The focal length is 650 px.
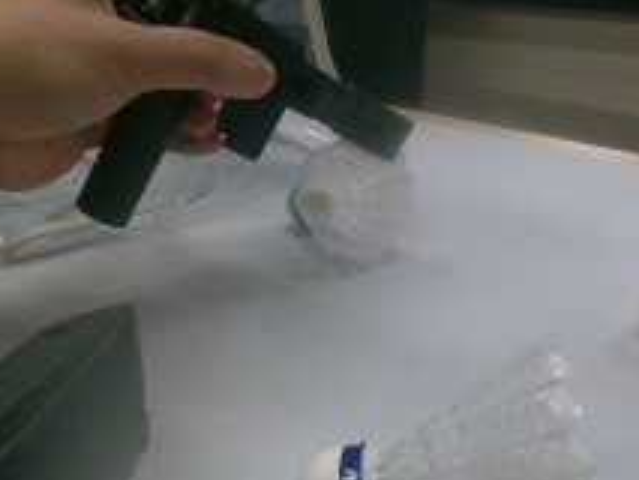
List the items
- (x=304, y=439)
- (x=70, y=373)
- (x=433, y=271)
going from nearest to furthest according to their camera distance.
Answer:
1. (x=70, y=373)
2. (x=304, y=439)
3. (x=433, y=271)

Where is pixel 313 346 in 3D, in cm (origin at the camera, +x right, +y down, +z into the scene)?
(-0.2, 4.3, 26.4)

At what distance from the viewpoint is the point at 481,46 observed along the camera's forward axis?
1.70 m

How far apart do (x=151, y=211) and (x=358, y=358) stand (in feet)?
0.67

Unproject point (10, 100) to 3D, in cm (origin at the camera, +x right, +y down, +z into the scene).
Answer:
(-10.2, -4.6, 23.2)

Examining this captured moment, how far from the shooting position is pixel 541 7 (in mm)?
1542

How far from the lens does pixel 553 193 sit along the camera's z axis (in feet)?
1.34

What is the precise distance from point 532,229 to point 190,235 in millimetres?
192

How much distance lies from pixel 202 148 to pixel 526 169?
24.8cm

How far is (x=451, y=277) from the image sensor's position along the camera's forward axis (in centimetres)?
31.1

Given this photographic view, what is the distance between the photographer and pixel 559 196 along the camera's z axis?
0.40 m

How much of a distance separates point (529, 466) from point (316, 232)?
0.21 metres

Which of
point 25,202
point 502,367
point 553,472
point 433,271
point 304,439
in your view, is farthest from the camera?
point 25,202

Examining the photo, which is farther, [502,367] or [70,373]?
[502,367]

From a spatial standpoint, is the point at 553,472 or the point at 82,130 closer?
the point at 553,472

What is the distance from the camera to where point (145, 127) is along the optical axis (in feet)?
0.93

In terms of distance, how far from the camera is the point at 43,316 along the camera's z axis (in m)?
0.30

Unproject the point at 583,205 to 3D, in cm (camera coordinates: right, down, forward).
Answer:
(16.3, -2.2, 38.8)

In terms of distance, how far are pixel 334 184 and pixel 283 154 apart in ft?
0.64

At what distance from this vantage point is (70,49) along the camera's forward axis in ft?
0.76

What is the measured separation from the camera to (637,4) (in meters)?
1.38

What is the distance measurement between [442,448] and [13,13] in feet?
0.65

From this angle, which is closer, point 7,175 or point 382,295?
point 7,175
